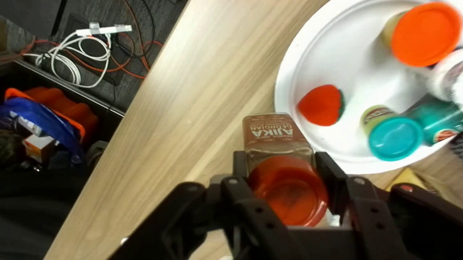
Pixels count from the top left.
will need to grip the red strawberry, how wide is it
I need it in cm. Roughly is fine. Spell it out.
five centimetres
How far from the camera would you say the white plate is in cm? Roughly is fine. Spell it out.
twenty-nine centimetres
